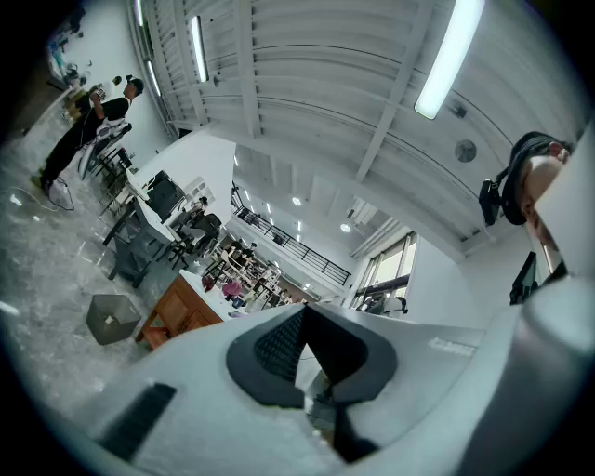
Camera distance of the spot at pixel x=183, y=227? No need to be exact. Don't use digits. Two hundred one centimetres
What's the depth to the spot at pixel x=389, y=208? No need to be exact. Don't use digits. One hundred sixty-seven centimetres
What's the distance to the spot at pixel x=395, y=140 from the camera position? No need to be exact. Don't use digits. One hundred twenty centimetres
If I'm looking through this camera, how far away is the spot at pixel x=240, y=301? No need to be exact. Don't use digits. One hundred eight centimetres
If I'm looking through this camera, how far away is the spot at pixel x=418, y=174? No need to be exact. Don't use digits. One hundred twenty-nine centimetres
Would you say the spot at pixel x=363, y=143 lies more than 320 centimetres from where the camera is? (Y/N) N
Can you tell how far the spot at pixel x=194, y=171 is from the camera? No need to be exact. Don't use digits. Three hundred thirteen centimetres
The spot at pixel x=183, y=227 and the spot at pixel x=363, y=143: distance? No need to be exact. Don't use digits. Three hundred one centimetres
